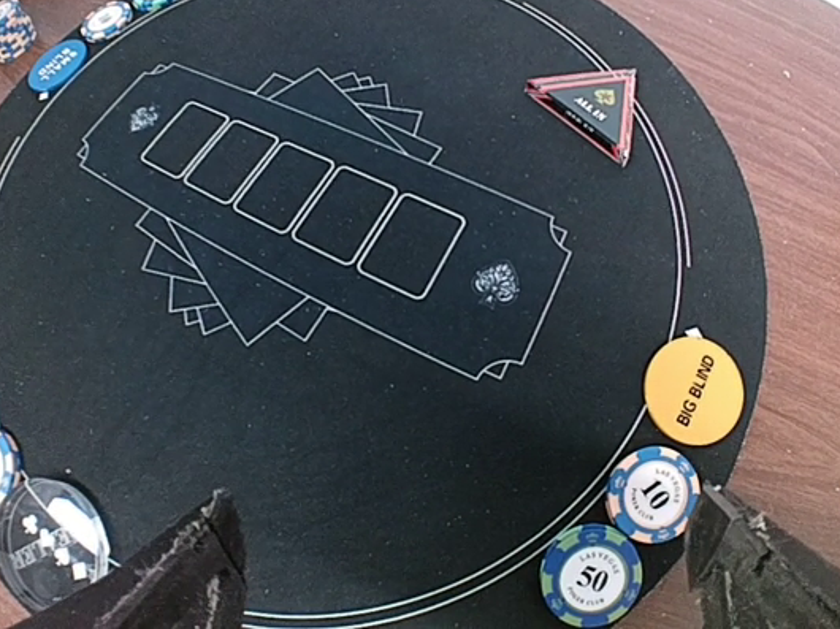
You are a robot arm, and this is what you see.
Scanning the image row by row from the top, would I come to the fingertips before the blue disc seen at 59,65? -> No.
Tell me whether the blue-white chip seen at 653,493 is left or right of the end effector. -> Right for the blue-white chip seen at 653,493.
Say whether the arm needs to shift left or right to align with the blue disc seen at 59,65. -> Easy: left.
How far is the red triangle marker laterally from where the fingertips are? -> Approximately 2.7 inches right.
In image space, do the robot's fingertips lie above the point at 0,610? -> Yes.
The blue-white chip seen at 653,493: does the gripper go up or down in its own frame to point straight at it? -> Move down.
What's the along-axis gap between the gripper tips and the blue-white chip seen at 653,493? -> About 2.8 inches, forward only.
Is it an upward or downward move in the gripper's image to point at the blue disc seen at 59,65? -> Up in the wrist-cam view.
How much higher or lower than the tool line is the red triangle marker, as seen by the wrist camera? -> Move 1.8 inches up.
